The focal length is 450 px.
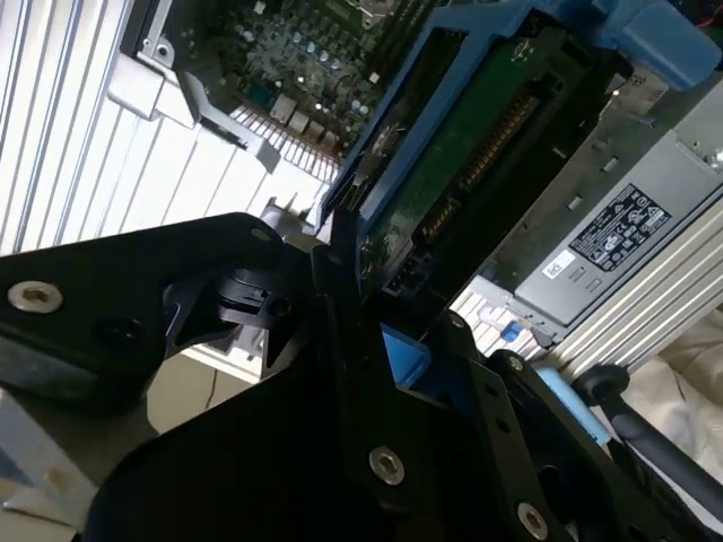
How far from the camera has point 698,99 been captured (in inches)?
12.11

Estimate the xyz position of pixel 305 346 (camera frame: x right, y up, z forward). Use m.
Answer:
(-0.012, -0.017, 0.097)

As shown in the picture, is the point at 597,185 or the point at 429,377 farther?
the point at 597,185

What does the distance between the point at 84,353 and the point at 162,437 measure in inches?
0.64

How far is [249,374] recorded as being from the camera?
0.65 metres

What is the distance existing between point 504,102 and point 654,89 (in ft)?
1.08

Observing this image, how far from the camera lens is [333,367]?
81 mm

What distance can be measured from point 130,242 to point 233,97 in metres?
0.35

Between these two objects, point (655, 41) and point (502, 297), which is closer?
point (655, 41)

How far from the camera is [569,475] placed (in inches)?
3.77

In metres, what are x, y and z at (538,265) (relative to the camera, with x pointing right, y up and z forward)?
(0.149, 0.002, 0.372)

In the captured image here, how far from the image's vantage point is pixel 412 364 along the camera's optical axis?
0.12 meters

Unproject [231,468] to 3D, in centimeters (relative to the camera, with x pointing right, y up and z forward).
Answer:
(-1.8, -2.8, 6.3)

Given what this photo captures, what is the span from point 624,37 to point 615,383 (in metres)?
0.67

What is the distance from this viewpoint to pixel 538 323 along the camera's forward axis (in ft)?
1.29

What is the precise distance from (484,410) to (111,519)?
6.5 centimetres

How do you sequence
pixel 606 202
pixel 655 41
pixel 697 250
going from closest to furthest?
pixel 655 41 < pixel 606 202 < pixel 697 250

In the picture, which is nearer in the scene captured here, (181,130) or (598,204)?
(598,204)

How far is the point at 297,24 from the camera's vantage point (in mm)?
408

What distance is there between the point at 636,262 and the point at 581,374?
33.4 centimetres

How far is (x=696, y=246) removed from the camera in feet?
1.85

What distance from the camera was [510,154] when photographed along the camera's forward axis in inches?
4.07

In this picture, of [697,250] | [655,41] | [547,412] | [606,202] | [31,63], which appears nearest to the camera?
[655,41]
